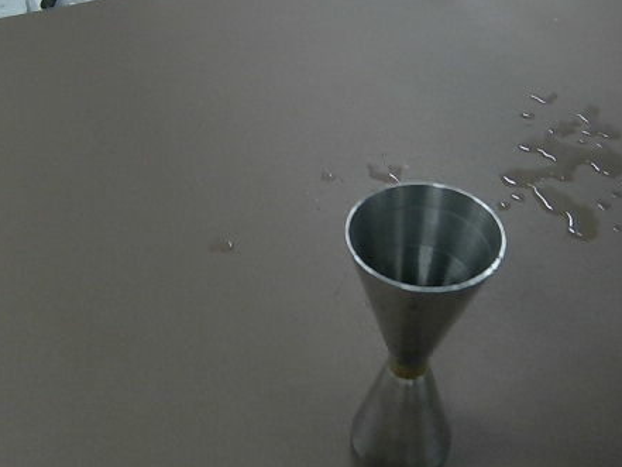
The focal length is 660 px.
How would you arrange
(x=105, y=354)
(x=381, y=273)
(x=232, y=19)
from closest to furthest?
(x=381, y=273), (x=105, y=354), (x=232, y=19)

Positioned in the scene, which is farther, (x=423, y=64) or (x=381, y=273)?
(x=423, y=64)

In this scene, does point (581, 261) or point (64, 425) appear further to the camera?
point (581, 261)

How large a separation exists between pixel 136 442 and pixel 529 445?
6.31 inches

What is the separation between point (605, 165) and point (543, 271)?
10.6 centimetres

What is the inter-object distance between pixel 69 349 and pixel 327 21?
0.344 metres

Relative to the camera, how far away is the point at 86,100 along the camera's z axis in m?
0.458

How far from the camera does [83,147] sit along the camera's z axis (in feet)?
1.375

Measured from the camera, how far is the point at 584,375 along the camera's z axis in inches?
11.32

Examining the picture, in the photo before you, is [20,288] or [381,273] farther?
[20,288]

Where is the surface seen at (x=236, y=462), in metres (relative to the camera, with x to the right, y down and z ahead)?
(-0.029, 0.091, 0.266)

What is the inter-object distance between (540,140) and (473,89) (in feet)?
0.228

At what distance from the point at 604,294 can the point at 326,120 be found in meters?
0.206

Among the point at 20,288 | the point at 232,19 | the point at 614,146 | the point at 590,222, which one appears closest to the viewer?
the point at 20,288

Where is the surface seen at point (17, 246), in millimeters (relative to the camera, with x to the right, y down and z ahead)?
(-154, 7, 358)

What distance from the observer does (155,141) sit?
42.1 cm

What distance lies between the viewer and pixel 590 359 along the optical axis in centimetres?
29.4

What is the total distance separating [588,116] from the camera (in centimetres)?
43.3

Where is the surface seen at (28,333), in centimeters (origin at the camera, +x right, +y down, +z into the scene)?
(-13.1, 4.6, 31.6)

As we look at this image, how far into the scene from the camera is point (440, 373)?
0.957 ft

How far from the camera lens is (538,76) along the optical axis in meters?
0.469

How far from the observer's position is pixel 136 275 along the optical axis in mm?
339

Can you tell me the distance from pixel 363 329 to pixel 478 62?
0.267 m
